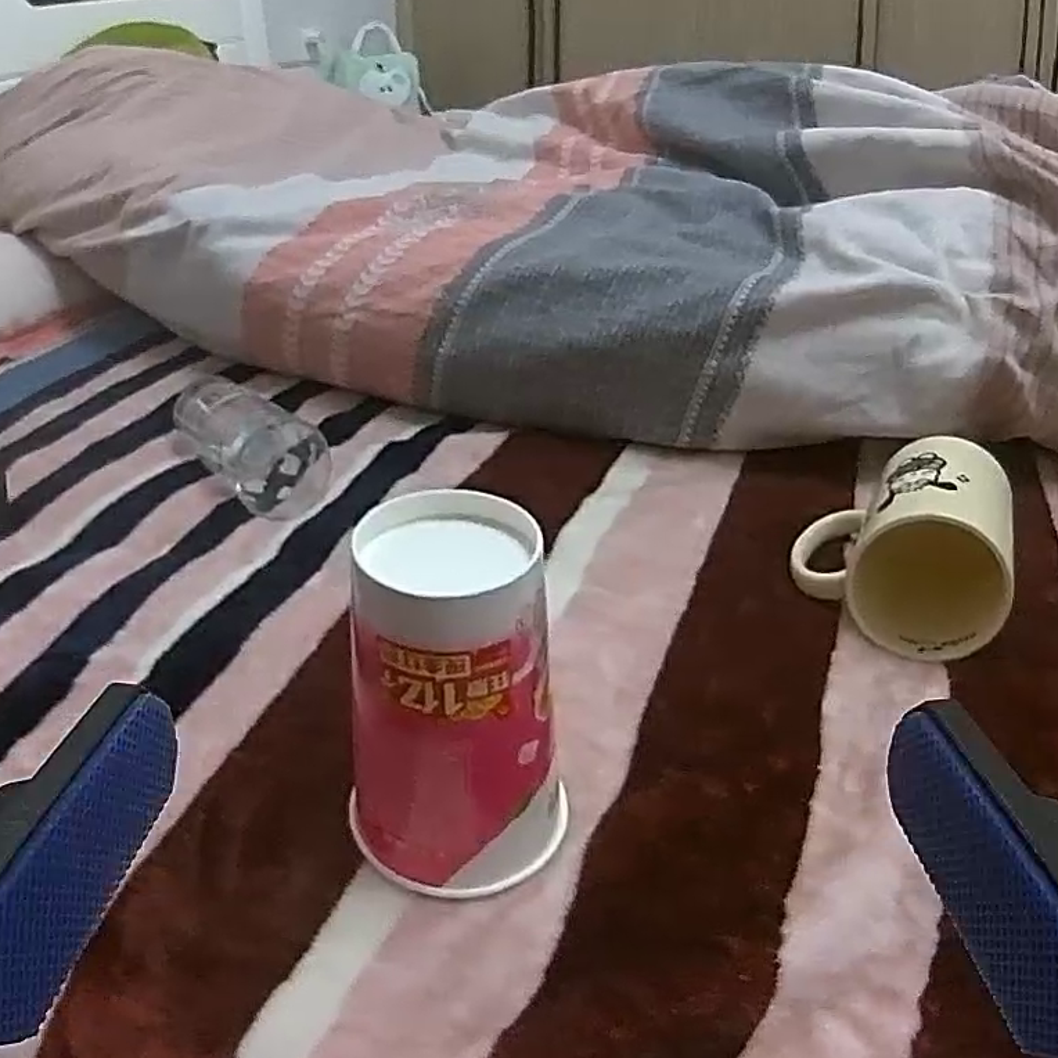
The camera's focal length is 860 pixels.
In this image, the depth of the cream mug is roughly 37 centimetres.
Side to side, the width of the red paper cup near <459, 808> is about 6 centimetres.
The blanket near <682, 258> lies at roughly 55 centimetres from the camera.
